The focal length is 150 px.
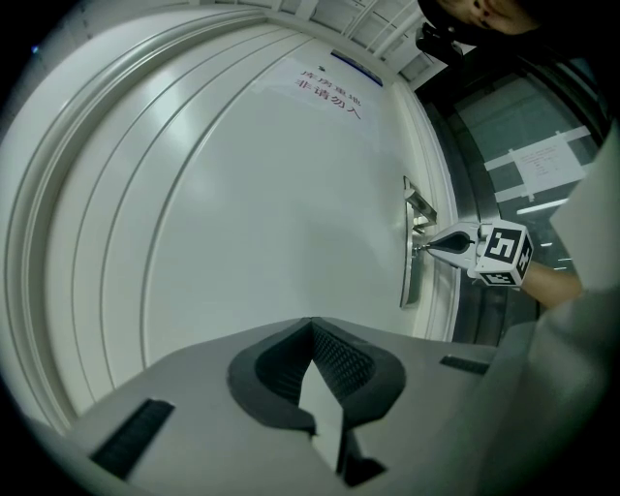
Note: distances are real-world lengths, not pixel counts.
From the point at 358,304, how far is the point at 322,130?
0.329 m

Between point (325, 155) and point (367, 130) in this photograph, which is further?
point (367, 130)

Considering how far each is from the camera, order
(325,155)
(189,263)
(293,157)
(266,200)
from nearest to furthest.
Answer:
(189,263)
(266,200)
(293,157)
(325,155)

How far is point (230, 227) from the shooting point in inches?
6.49

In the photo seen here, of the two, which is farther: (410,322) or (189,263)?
(410,322)

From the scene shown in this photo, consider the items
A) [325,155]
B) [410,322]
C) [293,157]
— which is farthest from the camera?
[410,322]

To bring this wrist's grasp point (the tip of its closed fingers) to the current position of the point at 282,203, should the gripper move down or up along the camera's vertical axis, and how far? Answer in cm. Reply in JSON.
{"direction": "up", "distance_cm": 11.3}

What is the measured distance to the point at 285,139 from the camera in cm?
20.6

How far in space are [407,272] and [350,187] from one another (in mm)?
221

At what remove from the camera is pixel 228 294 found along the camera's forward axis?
15.5cm

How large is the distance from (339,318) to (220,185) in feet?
0.833

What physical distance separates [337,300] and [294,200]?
0.163 m

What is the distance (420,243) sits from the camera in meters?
0.307

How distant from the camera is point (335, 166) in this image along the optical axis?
0.788ft

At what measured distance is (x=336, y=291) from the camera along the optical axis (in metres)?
0.214

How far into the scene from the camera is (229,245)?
0.162 meters

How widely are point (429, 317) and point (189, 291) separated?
46.7 cm

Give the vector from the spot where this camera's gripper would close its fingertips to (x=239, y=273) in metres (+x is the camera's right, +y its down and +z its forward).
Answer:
(-0.092, -0.022, 0.054)

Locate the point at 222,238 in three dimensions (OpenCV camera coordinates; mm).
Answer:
(-105, -10, 160)

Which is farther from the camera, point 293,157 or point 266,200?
point 293,157

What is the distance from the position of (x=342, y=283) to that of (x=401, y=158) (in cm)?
40.3

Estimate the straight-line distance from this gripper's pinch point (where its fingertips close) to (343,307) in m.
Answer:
0.121

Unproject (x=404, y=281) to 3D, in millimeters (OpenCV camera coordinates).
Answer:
(206, 75, 283)

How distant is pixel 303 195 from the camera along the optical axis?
209mm

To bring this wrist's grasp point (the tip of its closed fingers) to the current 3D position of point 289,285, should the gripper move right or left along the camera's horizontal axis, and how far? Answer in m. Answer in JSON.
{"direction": "left", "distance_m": 0.036}

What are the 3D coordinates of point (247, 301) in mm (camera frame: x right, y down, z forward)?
(-76, 66, 163)

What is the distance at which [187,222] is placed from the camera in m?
0.144
